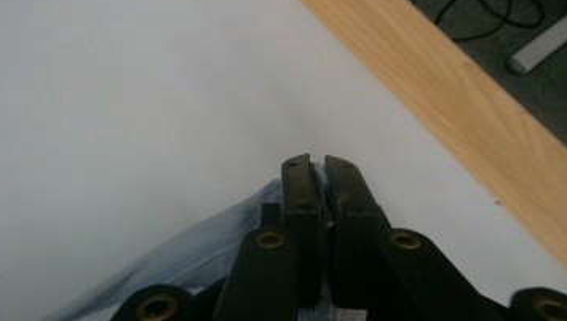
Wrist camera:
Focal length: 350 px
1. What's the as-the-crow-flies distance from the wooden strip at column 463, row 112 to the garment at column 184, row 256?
About 0.221 m
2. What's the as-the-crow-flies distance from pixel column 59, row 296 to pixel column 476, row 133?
About 0.277 m
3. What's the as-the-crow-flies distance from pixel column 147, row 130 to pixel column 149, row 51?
About 0.055 m
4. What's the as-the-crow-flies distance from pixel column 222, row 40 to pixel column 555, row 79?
About 1.318 m
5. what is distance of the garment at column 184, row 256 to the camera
About 0.167 m
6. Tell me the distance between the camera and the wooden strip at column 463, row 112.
About 0.260 m
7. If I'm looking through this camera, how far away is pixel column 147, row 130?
About 0.197 m
